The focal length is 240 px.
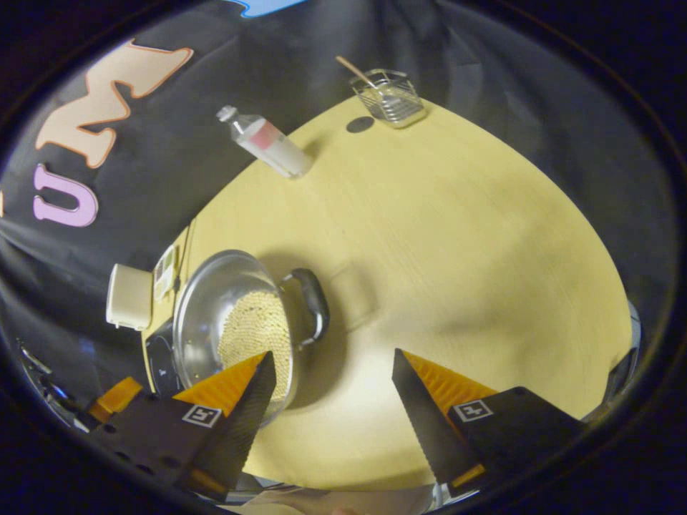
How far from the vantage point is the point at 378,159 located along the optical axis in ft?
1.027

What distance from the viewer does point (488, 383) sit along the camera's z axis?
6.06 inches

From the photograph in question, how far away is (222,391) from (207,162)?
0.556m

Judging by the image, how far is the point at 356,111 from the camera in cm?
39.0

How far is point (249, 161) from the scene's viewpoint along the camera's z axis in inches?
19.28

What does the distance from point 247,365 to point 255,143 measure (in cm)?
32.8

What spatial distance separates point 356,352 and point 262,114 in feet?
1.746

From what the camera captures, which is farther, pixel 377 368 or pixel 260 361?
pixel 377 368

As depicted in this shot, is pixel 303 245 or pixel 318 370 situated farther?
pixel 303 245

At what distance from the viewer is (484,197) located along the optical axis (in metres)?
0.221

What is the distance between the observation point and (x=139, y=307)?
0.514 metres

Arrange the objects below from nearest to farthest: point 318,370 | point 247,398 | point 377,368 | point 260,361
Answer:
1. point 247,398
2. point 260,361
3. point 377,368
4. point 318,370

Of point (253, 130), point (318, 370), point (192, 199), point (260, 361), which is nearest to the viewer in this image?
point (260, 361)

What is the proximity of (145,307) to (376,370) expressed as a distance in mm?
772

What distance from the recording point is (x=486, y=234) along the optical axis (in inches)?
8.18

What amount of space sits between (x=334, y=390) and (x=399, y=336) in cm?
10.6

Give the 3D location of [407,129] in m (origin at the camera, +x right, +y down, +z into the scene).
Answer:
(0.107, -0.237, 0.310)

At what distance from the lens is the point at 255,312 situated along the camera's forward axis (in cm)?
32.2

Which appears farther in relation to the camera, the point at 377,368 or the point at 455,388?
the point at 377,368

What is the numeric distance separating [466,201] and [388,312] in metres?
0.168

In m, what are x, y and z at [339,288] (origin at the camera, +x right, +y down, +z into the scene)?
(-0.004, 0.042, 0.269)

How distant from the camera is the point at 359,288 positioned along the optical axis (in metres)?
0.256

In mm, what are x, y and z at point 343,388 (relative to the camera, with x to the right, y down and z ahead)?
(2, 166, 219)
